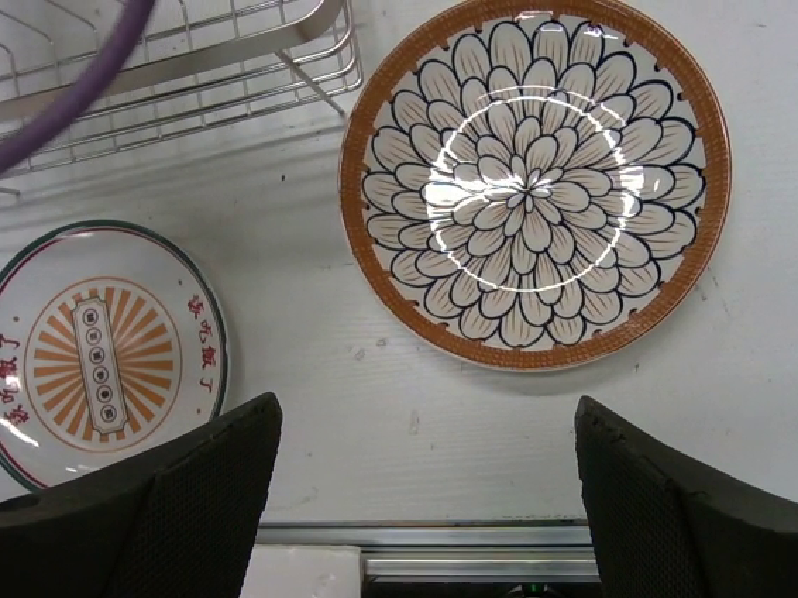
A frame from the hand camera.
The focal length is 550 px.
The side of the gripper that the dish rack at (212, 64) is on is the left.
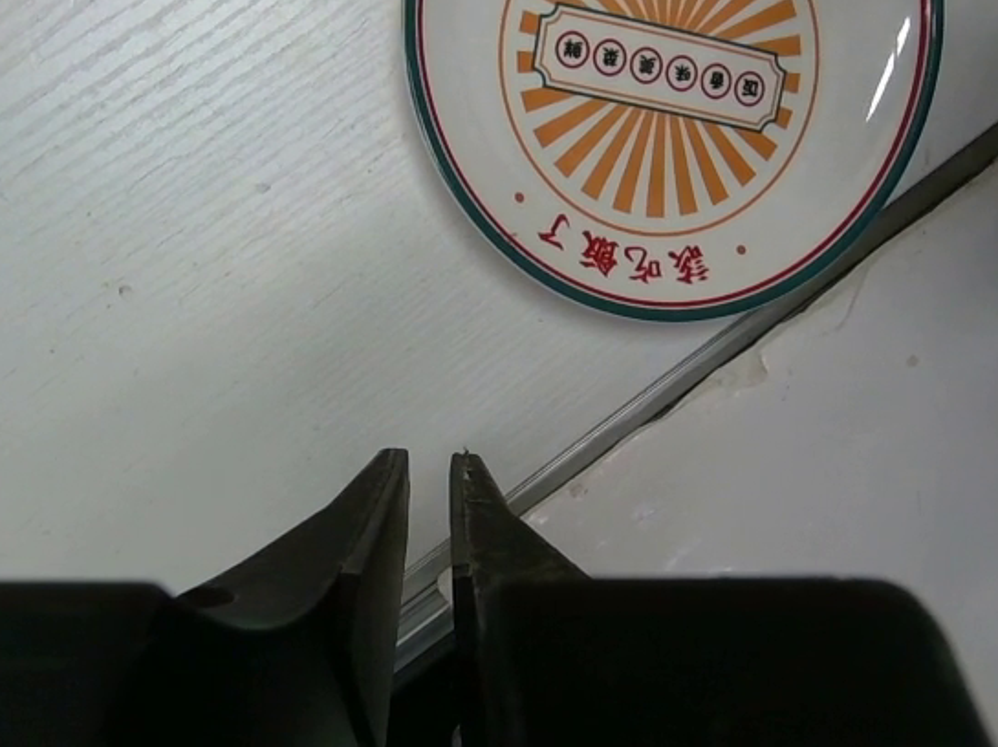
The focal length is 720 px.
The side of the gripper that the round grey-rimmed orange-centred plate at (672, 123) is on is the right.
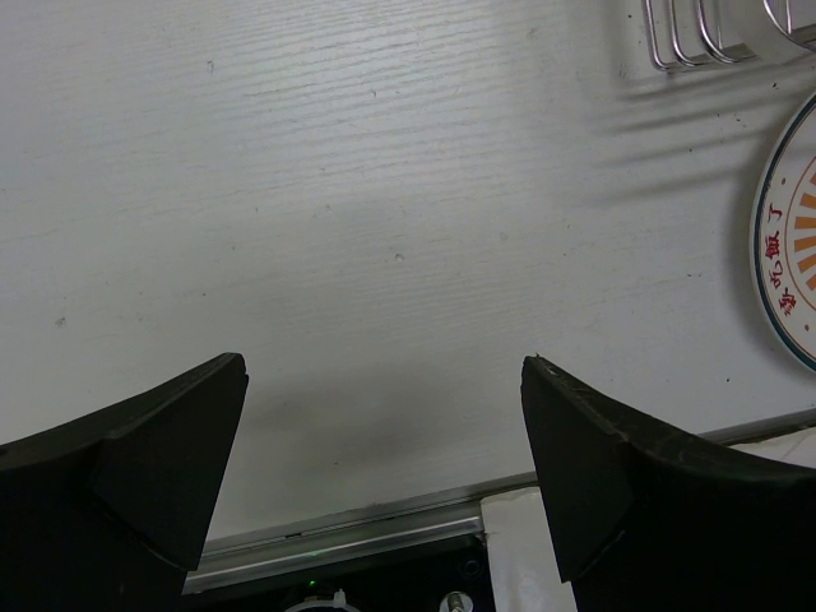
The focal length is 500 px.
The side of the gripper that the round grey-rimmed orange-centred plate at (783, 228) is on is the right.
